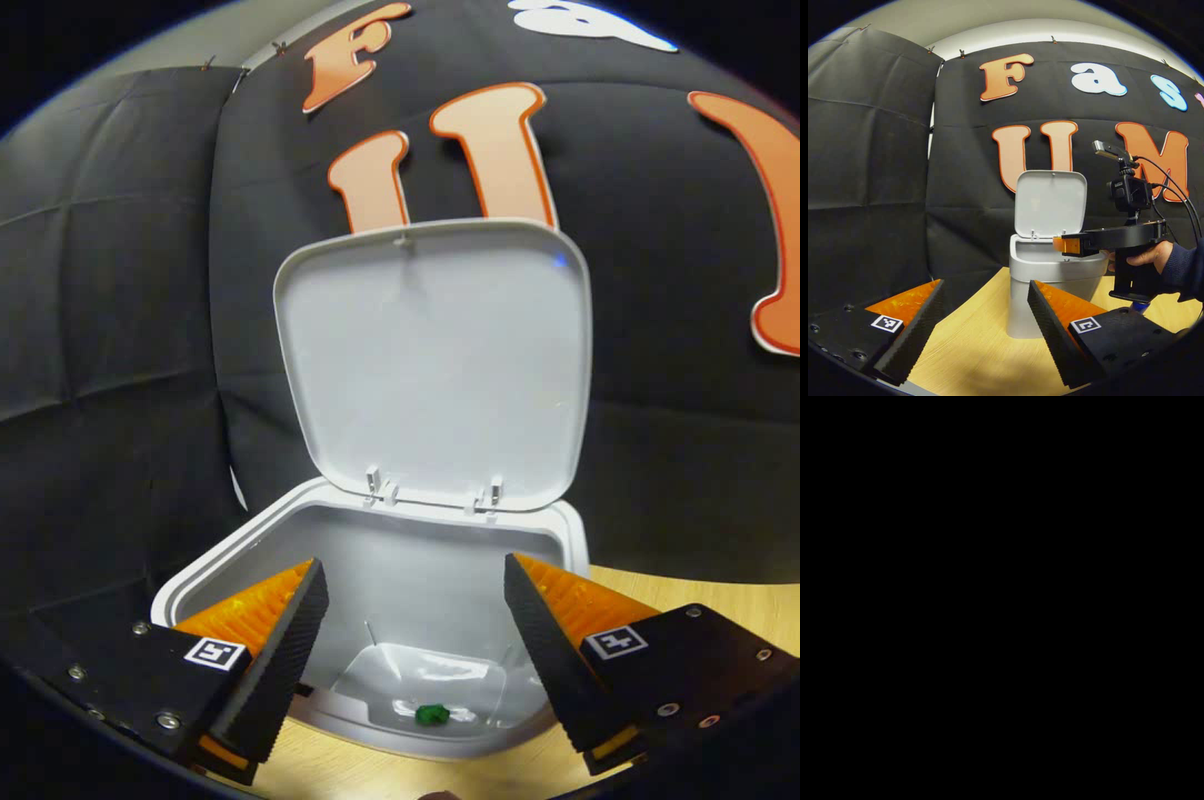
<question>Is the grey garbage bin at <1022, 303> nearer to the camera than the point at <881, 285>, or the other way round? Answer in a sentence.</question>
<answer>Of the grey garbage bin at <1022, 303> and the point at <881, 285>, the one nearer the lens is the grey garbage bin at <1022, 303>.</answer>
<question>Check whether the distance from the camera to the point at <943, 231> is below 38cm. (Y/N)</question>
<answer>N.</answer>
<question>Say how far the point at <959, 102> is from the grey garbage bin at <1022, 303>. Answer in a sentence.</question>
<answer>The point at <959, 102> and the grey garbage bin at <1022, 303> sit about 98.5cm from each other.</answer>
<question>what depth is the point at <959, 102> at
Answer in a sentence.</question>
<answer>The point at <959, 102> appears at a camera distance of 76.7cm.</answer>
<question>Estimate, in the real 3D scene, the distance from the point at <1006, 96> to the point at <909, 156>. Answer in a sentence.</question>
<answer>Going straight from the point at <1006, 96> to the point at <909, 156> covers 55.1cm.</answer>
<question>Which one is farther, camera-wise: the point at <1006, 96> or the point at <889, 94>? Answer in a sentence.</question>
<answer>Of the point at <1006, 96> and the point at <889, 94>, the one sitting further away is the point at <1006, 96>.</answer>
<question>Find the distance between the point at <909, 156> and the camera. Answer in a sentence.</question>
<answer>The point at <909, 156> sits 65.9cm from the camera.</answer>
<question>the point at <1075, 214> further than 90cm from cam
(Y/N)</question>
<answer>N.</answer>
